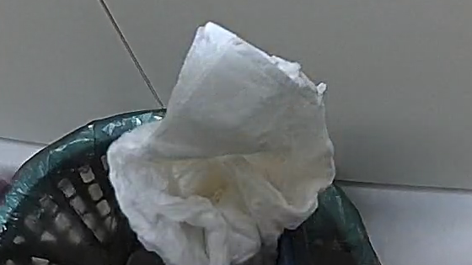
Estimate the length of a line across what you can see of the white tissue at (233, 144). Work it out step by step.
Actual size ≈ 4.0 cm
Edge pixels: (160, 255), (289, 62)
Apparent size = √((289 − 160)² + (255 − 62)²) = 232 px
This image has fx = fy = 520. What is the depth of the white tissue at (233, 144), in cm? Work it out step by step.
Depth = focal length × actual size / apparent size = 520 × 4.0 / 232 = 9.0 cm
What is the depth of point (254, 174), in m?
0.092
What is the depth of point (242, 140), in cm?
8.8
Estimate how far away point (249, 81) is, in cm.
8.3
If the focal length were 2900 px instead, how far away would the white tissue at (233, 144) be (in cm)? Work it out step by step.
Depth = focal length × actual size / apparent size = 2900 × 4.0 / 232 = 50.0 cm
